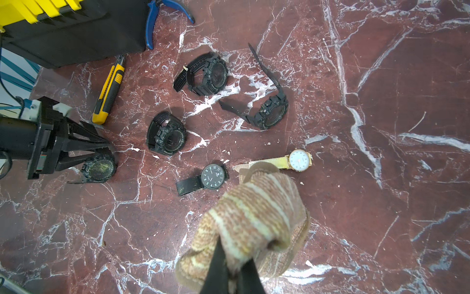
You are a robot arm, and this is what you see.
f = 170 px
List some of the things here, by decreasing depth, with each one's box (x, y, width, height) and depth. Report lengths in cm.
- yellow utility knife: [92, 55, 33, 70], 36.3 cm
- black yellow toolbox: [0, 0, 149, 68], 33.5 cm
- gold wristwatch: [234, 149, 79, 23], 24.6 cm

